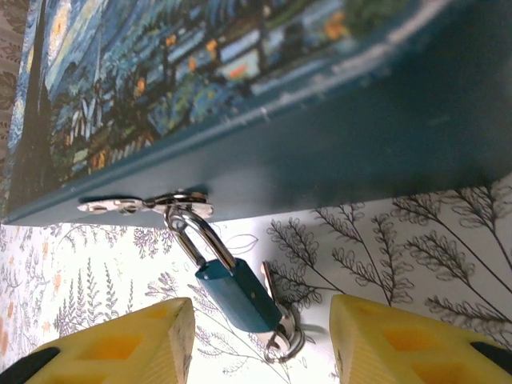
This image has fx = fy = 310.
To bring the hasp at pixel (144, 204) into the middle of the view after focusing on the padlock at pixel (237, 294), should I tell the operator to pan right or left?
left
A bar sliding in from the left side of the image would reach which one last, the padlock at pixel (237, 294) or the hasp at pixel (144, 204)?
the padlock
